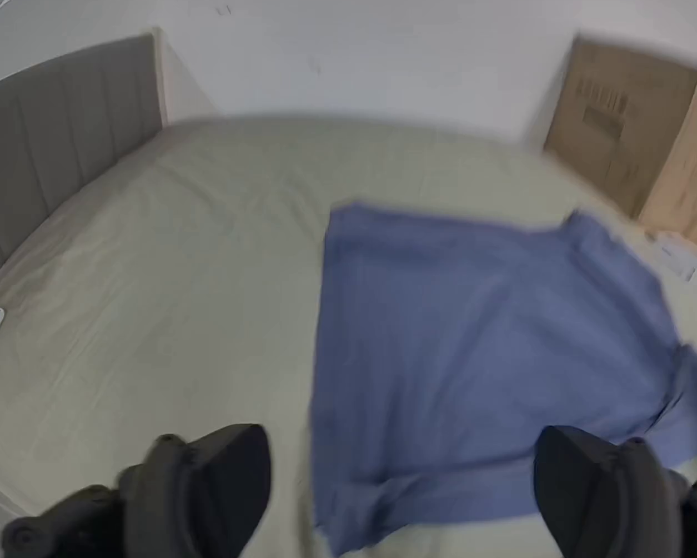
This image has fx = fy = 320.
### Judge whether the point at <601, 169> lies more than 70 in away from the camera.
no

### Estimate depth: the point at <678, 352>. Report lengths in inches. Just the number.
10.9

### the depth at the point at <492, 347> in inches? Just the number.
12.1

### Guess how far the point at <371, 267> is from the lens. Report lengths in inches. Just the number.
15.5

